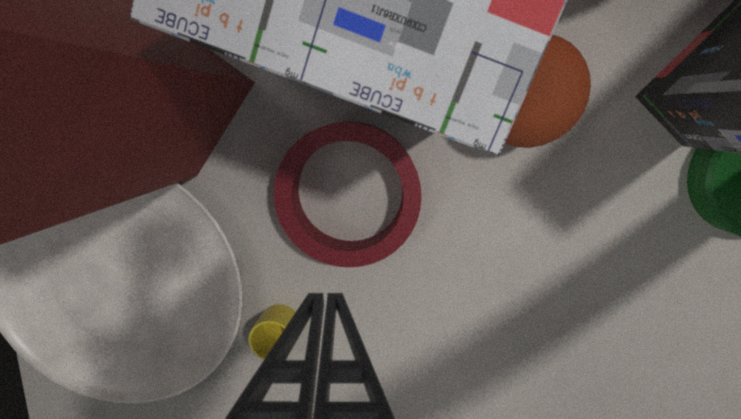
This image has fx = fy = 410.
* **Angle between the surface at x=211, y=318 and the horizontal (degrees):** 20 deg
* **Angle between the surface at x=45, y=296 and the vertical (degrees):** 72 deg
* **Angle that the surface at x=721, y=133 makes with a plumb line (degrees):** 0 deg
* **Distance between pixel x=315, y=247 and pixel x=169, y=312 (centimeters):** 13.9 cm
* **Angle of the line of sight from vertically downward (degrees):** 14 deg
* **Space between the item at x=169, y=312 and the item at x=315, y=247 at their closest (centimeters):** 4.2 cm
